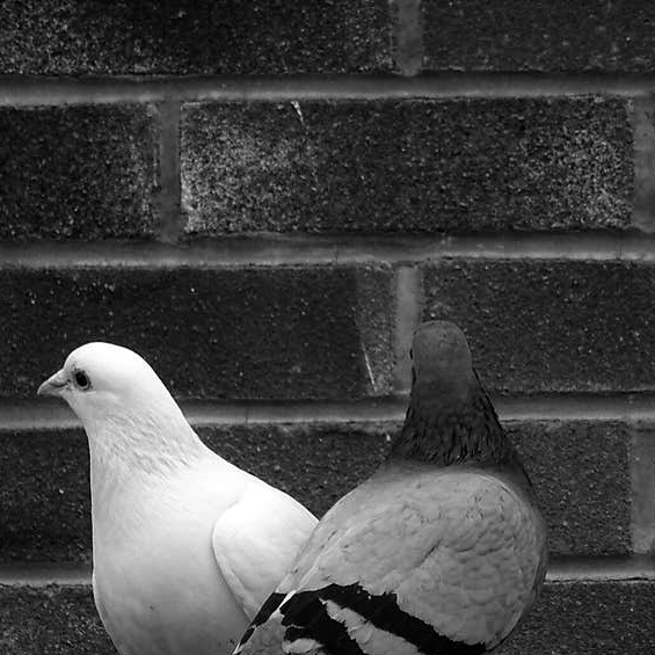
Please tell me the depth of the spot at pixel column 594, row 572 as seen from the camera.
1. 1042 mm
2. 591 mm
3. 3241 mm
4. 1838 mm
1. 1042 mm

Measure how far the dark brick @ column 407, row 164 and the spot at pixel column 594, row 572 are from each other.
1. 228 mm
2. 140 mm
1. 228 mm

Estimate how far from the lens the dark brick @ column 407, row 164 is.
1. 318 mm
2. 1034 mm
3. 573 mm
2. 1034 mm

does the white pigeon sit further than 410 mm away from the lens
1. No
2. Yes
2. Yes

Find the depth of the spot at pixel column 295, row 39.
1. 1036 mm
2. 1516 mm
1. 1036 mm

camera to the spot at pixel column 150, row 34 distance pls
1. 1037 mm
2. 2191 mm
1. 1037 mm

